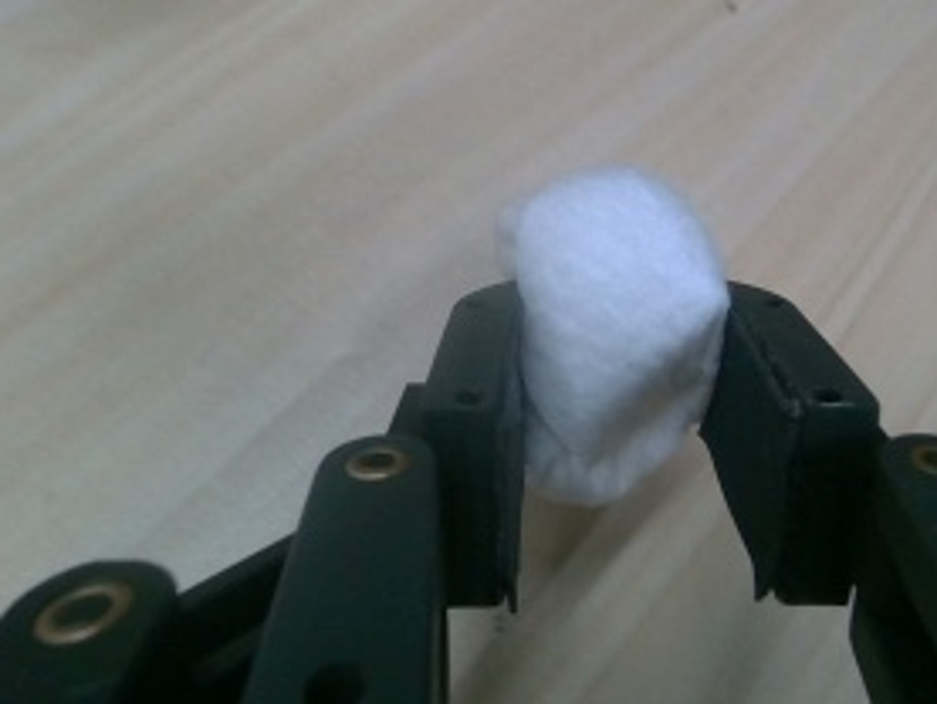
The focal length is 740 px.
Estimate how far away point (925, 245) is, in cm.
15.5
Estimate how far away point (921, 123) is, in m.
0.172
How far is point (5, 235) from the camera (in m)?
0.135
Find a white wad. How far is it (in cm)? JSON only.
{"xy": [617, 326], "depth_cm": 9.2}
